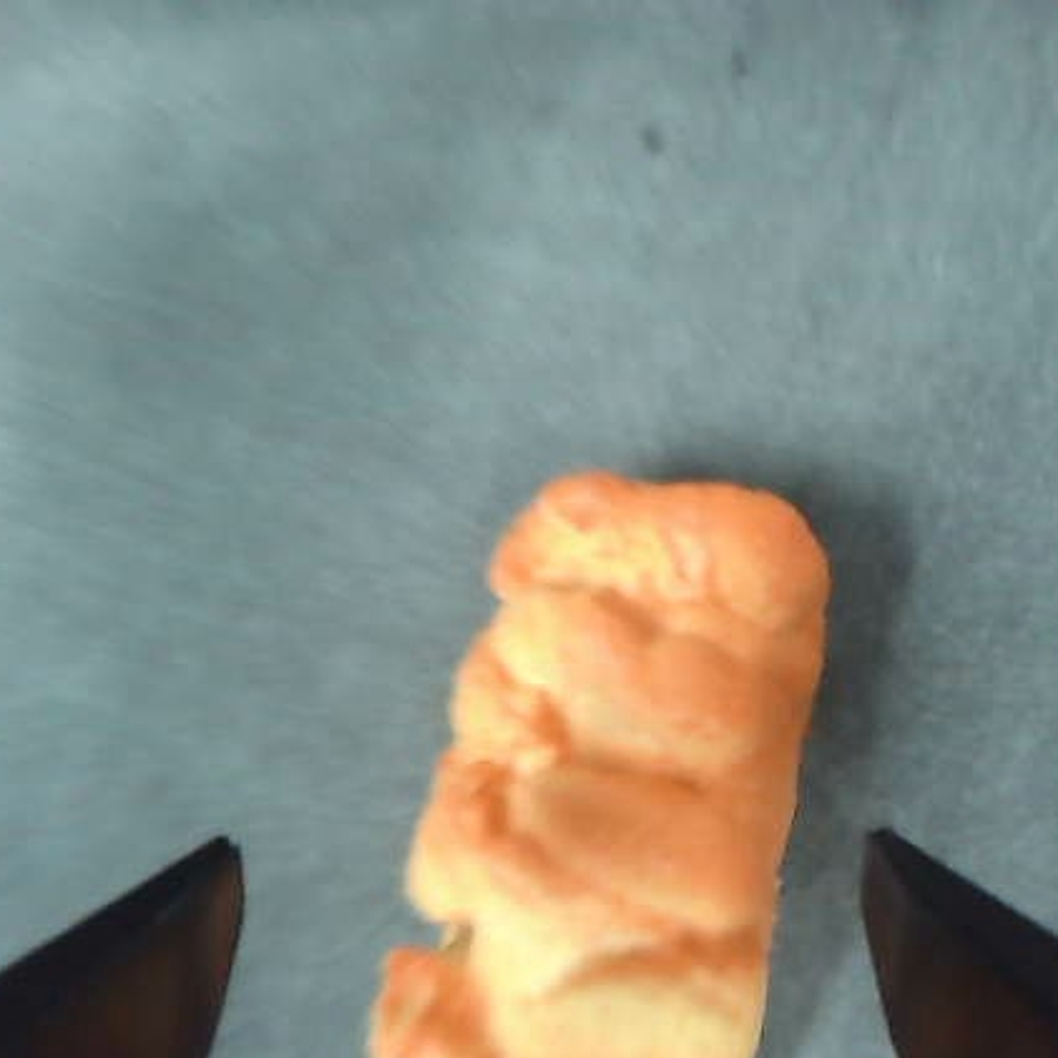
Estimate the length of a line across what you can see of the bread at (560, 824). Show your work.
True span ≈ 5.3 cm
Edges: (431, 793), (778, 877)
Span in pixels = √((778 − 431)² + (877 − 793)²) = 357 px
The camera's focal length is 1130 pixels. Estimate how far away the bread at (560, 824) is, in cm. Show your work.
Distance = focal length × true span ÷ span in pixels = 1130 × 5.3 ÷ 357 = 16.8 cm
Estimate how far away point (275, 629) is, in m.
0.23
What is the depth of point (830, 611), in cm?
20.0
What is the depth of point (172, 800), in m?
0.23
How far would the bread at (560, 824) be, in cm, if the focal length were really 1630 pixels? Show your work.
Distance = focal length × true span ÷ span in pixels = 1630 × 5.3 ÷ 357 = 24.2 cm
